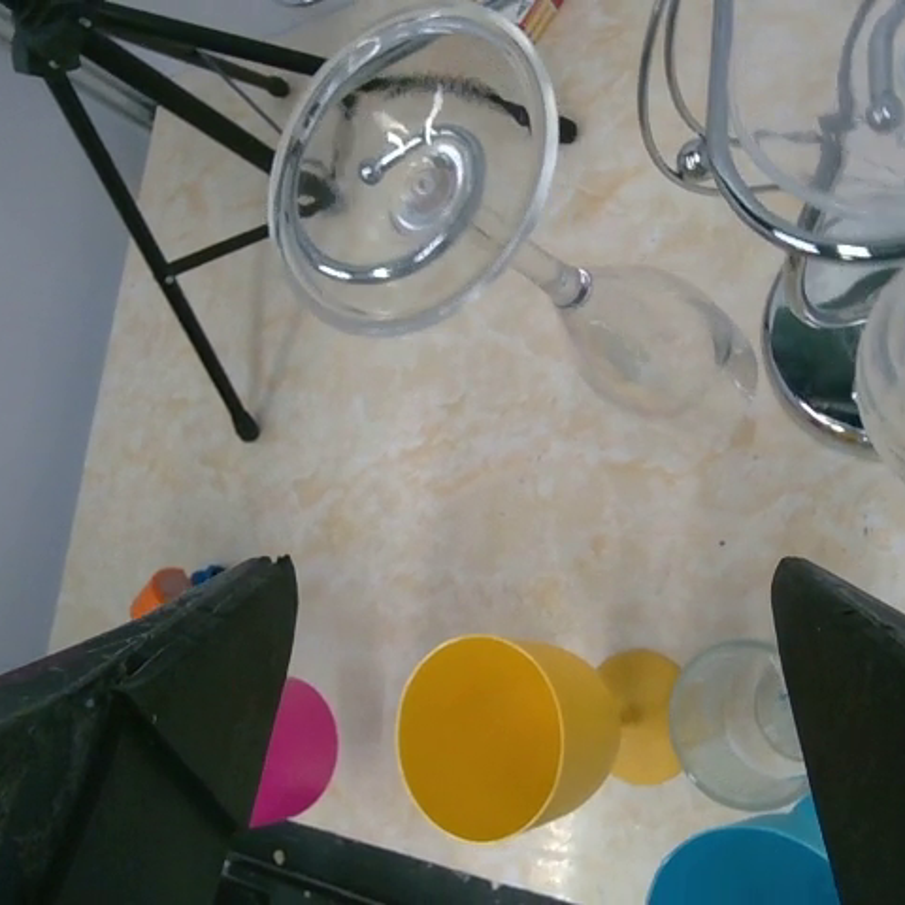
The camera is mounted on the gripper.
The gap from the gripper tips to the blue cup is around 21 cm.
